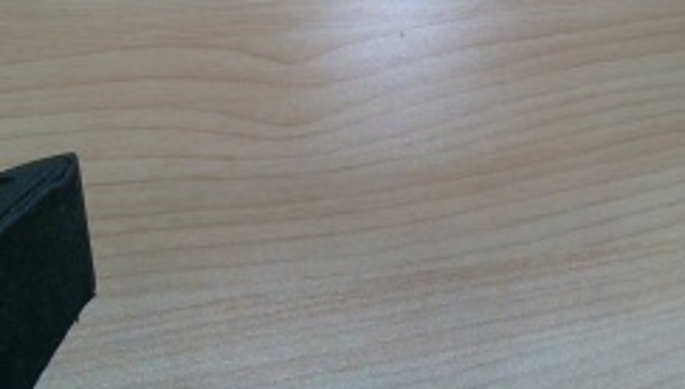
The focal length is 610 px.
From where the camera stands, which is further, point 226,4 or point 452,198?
point 226,4

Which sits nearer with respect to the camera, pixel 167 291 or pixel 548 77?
pixel 167 291

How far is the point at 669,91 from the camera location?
177mm

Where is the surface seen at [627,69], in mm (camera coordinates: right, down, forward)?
(84, -37, 182)

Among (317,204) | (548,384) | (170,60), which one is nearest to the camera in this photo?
(548,384)

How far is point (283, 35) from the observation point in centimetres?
18.5

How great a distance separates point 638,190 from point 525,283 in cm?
4.3

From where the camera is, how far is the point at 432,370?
124mm

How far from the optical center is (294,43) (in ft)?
0.600

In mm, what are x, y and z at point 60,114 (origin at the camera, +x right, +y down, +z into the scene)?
(-76, -22, 162)

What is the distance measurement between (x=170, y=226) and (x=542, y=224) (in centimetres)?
8.8

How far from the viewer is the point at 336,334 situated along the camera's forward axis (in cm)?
12.8

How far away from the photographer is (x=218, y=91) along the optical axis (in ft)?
0.556

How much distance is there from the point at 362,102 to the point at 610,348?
0.281ft

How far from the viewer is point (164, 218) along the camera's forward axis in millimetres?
143

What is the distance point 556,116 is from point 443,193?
0.044m

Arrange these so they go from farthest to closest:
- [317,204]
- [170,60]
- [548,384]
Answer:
[170,60] > [317,204] > [548,384]

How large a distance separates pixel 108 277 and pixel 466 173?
3.48 inches

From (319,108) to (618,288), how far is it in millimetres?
86

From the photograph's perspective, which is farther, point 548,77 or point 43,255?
point 548,77

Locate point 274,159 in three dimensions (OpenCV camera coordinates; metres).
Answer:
(-0.017, -0.009, 0.155)

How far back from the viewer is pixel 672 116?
6.71 inches

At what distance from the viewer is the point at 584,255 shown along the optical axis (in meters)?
0.142
